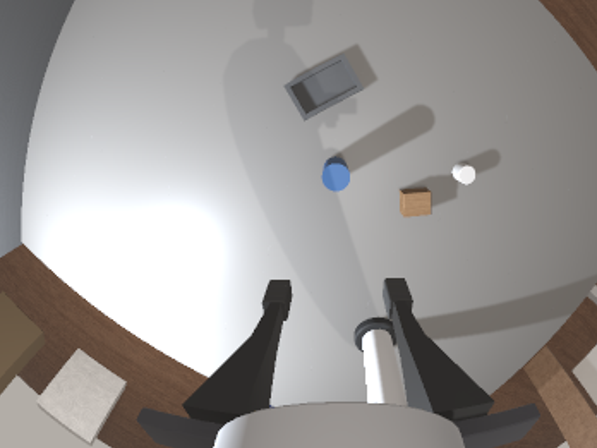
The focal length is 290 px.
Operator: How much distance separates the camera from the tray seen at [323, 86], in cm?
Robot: 41.4 centimeters
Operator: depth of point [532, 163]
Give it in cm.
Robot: 40.7 centimeters
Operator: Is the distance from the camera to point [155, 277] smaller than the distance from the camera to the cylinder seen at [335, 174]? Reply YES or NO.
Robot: NO
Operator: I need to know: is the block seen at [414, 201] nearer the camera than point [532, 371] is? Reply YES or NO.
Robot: YES
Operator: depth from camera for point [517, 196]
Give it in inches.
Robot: 17.0 inches
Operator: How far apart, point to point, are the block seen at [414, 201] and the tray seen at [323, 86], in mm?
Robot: 227 millimeters
